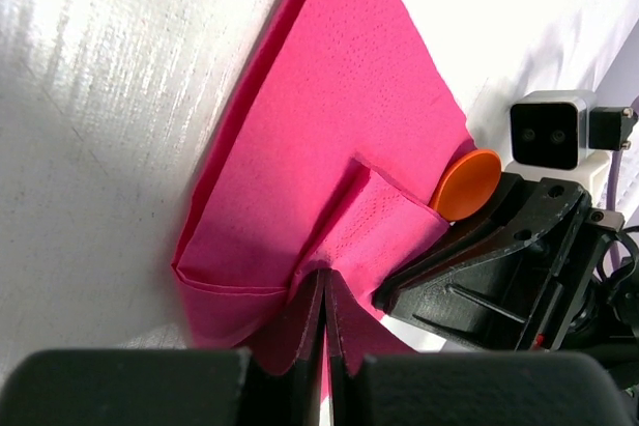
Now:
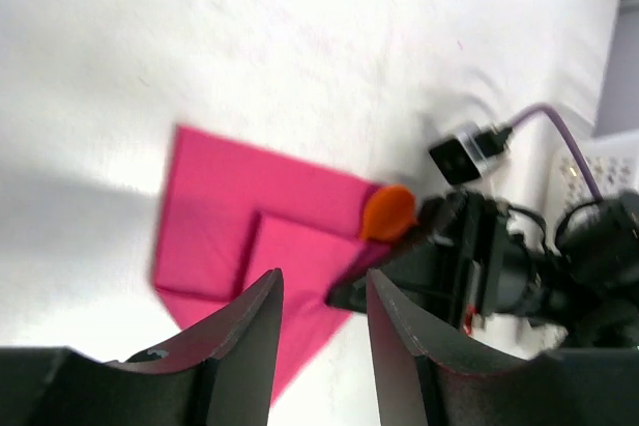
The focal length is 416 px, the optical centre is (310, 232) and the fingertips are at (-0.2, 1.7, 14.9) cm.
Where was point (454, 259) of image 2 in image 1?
[534, 271]
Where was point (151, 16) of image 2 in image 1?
out of view
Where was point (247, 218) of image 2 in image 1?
[343, 167]
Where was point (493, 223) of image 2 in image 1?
[594, 239]
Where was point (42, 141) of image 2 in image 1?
out of view
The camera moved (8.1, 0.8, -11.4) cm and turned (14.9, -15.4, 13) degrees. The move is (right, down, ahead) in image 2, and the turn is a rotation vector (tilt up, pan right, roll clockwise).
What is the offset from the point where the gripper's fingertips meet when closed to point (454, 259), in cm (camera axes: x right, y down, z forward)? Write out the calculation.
Same point in image 1: (534, 271)
Lens distortion: small
Without the rotation = (534, 271) rotated by (-14.9, 15.4, -13) degrees = (743, 324)
Disparity in x = 743 - 454 = 289 px
Pixels from centre = 743 - 310 = 433 px
Depth = (focal length * move right - pixels from centre * move ahead) / disparity = (416 * 8.1 - 433 * (-11.4)) / 289 = (3369.6 - (-4936.2)) / 289 = 8305.8 / 289 = 28.7 cm
Right of the camera = (x - centre x) * depth / focal length = (454 - 310) * 28.7 / 416 = 9.9 cm
Down from the camera = (y - centre y) * depth / focal length = (259 - 232) * 28.7 / 416 = 1.9 cm
From the fingertips = (right, down, depth) - fingertips = (9.9, 1.9, 28.7) - (-0.2, 1.7, 14.9) = (10.1, 0.2, 13.8) cm
Between the fingers? no
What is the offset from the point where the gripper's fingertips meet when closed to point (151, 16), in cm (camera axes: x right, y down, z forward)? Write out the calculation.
Same point in image 1: out of view, so can't triangulate
Depth by eye: about 19.0 cm
Right of the camera = (x - centre x) * depth / focal length = (151 - 310) * 19.0 / 416 = -7.3 cm
Down from the camera = (y - centre y) * depth / focal length = (16 - 232) * 19.0 / 416 = -9.9 cm
From the fingertips = (right, down, depth) - fingertips = (-7.3, -9.9, 19.0) - (-0.2, 1.7, 14.9) = (-7.1, -11.6, 4.1) cm
Between the fingers? no
